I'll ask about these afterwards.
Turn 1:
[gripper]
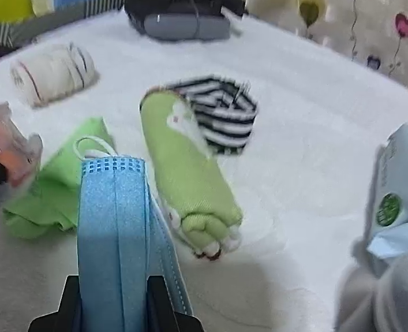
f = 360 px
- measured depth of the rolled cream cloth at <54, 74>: 29 centimeters
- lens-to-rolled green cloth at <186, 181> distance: 18 centimeters
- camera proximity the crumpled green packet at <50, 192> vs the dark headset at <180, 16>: the crumpled green packet
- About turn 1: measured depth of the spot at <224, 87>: 29 centimeters
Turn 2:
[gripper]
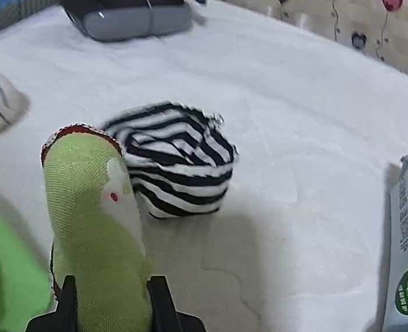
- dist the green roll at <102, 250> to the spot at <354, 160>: 23 centimeters
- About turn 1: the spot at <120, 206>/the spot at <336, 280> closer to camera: the spot at <120, 206>
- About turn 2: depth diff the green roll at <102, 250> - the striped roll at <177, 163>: -8 centimeters
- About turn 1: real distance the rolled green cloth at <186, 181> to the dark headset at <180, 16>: 32 centimeters
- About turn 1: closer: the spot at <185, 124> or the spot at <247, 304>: the spot at <247, 304>
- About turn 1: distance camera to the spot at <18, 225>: 19 centimeters
